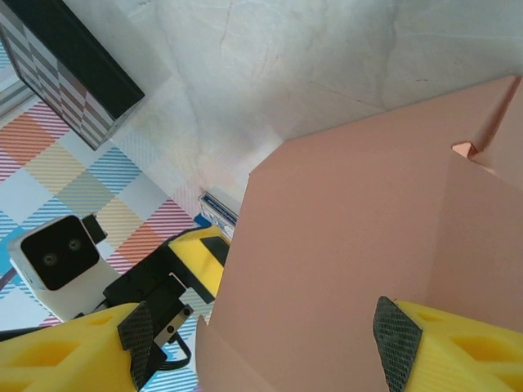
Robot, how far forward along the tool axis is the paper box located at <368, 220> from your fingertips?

0.038 m

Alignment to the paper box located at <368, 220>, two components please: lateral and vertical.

right by 0.040 m, up by 0.011 m

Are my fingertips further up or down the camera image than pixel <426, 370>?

up

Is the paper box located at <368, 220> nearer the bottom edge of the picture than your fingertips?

no

